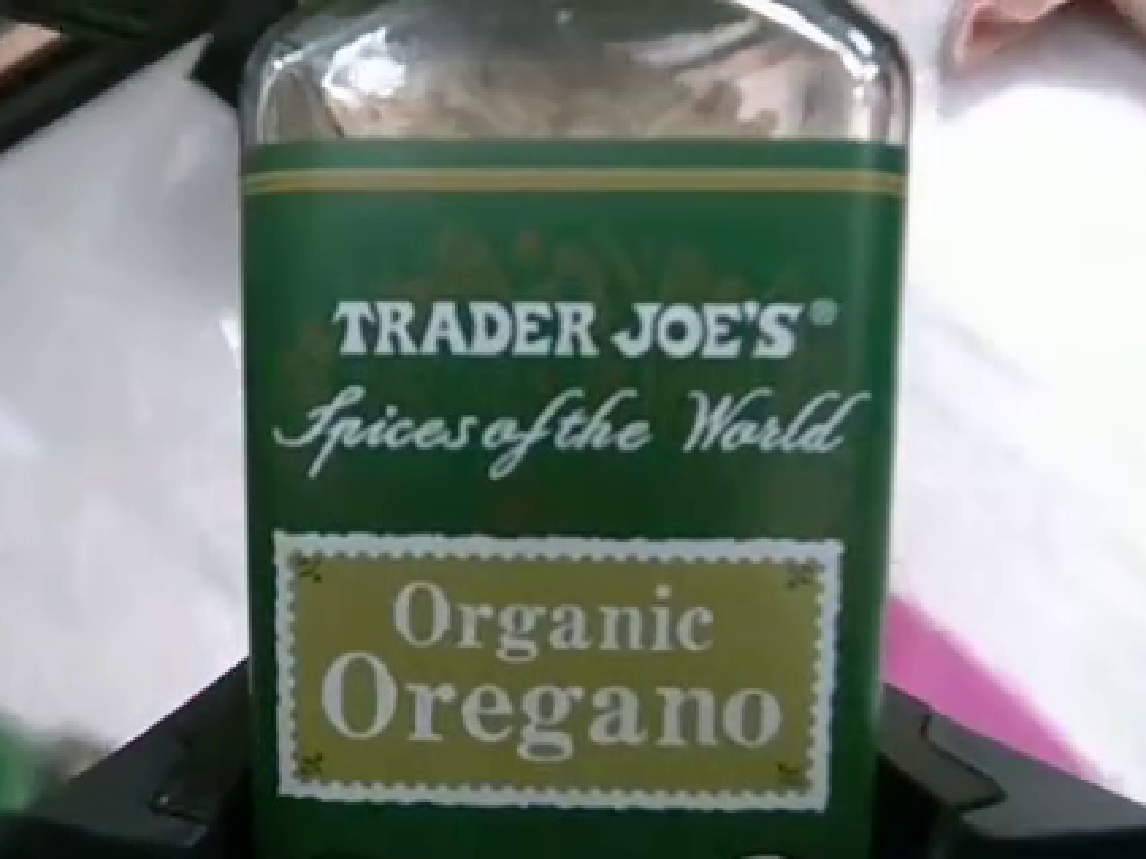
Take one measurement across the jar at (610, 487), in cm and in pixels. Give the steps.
Actual size ≈ 4.1 cm
Edge pixels: (247, 487), (889, 487)
Size in the image = 889 - 247 = 642 px
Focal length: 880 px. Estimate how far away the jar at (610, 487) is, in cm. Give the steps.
Distance = focal length × actual size / size in the image = 880 × 4.1 / 642 = 5.6 cm
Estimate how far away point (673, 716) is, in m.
0.057
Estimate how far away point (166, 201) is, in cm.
47.7
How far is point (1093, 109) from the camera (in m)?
0.314
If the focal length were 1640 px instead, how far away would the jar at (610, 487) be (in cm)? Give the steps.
Distance = focal length × actual size / size in the image = 1640 × 4.1 / 642 = 10.5 cm
